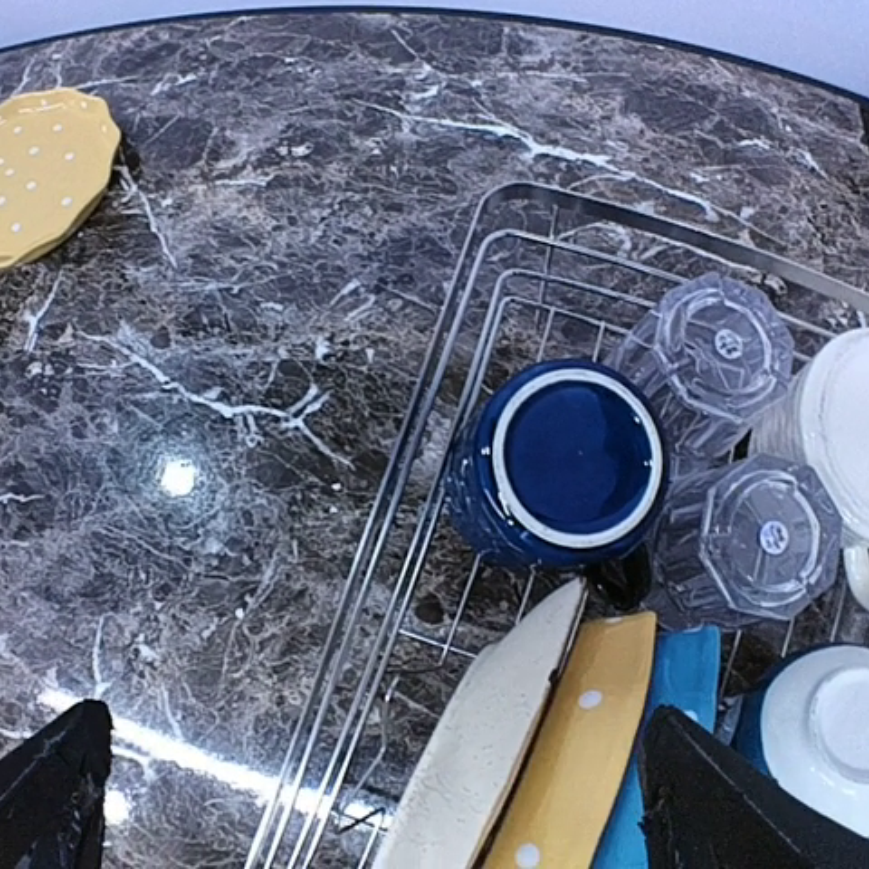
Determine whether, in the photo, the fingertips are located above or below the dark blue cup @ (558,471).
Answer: The fingertips appear below the dark blue cup @ (558,471) in the photo.
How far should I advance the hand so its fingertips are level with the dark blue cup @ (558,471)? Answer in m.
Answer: Around 0.138 metres forward.
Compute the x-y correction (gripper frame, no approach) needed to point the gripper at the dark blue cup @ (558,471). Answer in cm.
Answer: Move 6.9 centimetres to the right and 2.3 centimetres down.
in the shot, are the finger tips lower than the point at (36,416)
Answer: Yes.
